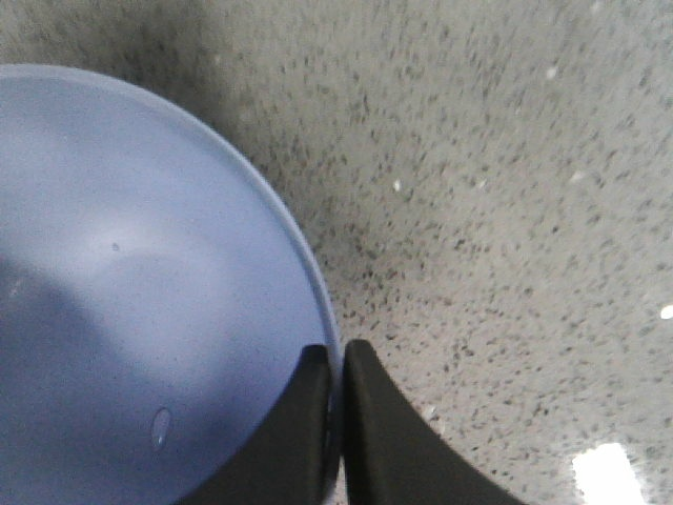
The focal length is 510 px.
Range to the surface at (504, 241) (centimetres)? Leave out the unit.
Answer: 19
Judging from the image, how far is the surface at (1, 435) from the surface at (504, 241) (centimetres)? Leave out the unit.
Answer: 18
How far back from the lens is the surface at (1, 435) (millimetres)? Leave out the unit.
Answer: 156
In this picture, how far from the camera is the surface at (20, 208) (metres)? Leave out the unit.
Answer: 0.15
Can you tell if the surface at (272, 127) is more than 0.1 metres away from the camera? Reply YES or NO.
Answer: YES.
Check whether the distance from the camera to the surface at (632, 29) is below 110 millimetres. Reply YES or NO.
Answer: NO.
